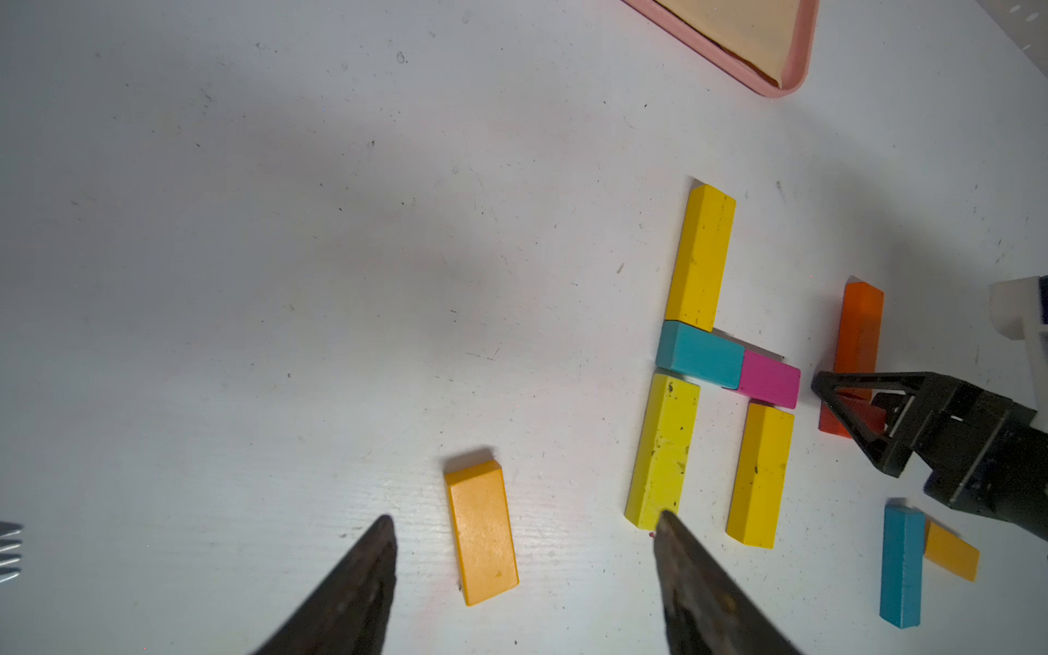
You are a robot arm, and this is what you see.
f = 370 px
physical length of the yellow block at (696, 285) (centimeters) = 9
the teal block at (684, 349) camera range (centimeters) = 23
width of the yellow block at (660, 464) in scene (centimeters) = 3
